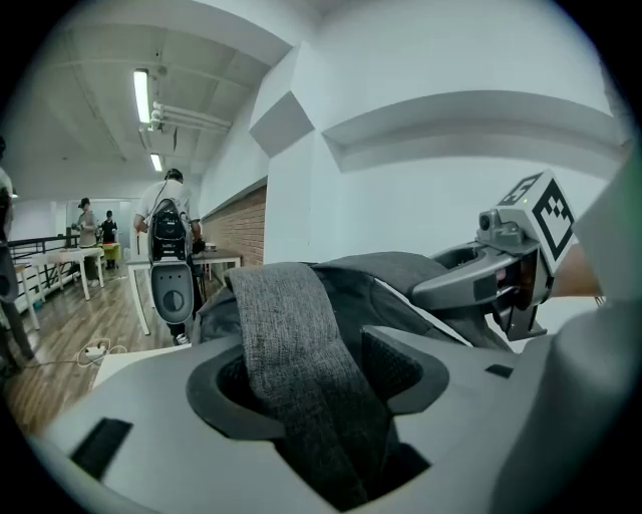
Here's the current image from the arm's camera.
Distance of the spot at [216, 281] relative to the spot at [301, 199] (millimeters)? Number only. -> 3619
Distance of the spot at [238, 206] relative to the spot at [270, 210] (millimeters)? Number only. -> 1363
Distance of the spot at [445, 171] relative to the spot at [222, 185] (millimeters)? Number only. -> 2686
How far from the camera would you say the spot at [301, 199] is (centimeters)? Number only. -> 65.6
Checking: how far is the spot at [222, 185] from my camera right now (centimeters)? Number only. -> 201.9
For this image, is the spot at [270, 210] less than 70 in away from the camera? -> Yes.
